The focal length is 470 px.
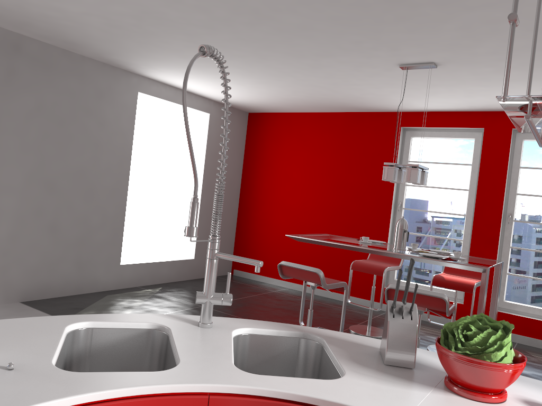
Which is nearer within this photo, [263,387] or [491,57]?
[263,387]

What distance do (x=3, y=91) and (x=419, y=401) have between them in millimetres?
4551

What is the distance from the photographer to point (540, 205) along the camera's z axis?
5287mm

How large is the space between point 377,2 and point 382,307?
419cm

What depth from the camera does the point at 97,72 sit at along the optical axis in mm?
5154

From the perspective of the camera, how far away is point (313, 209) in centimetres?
675

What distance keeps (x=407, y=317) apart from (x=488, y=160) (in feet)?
15.3

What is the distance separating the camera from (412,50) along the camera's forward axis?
3.70 meters

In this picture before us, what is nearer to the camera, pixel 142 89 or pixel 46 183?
pixel 46 183

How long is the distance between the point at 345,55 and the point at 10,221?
351 centimetres

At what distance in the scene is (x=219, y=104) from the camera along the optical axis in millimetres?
6880

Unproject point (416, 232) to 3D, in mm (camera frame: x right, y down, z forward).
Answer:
(1876, 385, 6040)

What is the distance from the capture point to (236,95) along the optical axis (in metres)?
6.24

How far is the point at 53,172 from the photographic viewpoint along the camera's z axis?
191 inches

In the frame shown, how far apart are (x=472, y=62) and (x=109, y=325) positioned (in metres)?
3.52

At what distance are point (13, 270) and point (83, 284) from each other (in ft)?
2.72

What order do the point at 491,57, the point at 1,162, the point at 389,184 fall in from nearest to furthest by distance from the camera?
the point at 491,57, the point at 1,162, the point at 389,184

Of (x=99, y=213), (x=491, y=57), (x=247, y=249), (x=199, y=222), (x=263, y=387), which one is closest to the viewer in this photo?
(x=263, y=387)

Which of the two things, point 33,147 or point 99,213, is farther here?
point 99,213

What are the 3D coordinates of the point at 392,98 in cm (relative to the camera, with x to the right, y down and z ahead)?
(139, -121, 538)

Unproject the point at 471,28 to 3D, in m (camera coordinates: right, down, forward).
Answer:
(1.34, -1.17, 3.14)

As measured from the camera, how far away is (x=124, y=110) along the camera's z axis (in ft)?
18.1

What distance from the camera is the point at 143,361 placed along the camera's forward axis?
157 cm
